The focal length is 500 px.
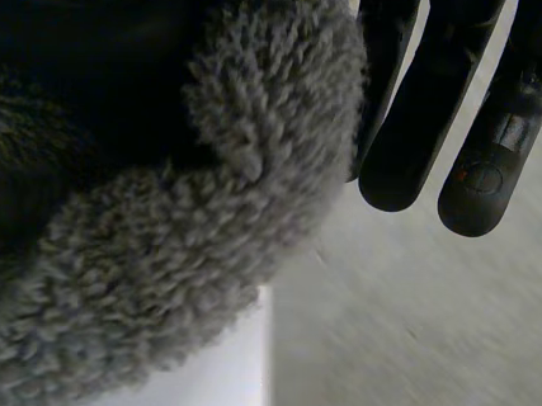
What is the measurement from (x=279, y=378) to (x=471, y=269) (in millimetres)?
283

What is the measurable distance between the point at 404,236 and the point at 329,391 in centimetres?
24.6

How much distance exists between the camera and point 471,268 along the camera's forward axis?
58.3 cm

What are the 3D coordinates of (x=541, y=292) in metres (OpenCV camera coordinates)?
(0.340, 0.113, 0.596)

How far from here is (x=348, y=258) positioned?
0.577 metres

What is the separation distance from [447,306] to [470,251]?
0.262 feet

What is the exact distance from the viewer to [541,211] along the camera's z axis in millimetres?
552

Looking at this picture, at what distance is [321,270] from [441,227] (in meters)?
0.147

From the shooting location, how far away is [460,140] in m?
0.519

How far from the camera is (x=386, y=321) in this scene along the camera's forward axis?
0.614 metres

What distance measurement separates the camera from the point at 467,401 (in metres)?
0.669

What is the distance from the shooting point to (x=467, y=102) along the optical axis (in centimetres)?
50.2

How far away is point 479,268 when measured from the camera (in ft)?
1.912

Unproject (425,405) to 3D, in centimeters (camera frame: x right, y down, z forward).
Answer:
(21.6, 28.3, 67.2)

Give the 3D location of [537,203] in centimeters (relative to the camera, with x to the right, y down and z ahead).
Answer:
(30.6, 0.0, 54.8)

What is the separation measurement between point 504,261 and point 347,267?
0.632 ft

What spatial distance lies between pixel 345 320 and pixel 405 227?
0.142 meters

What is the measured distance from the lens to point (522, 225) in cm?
55.9
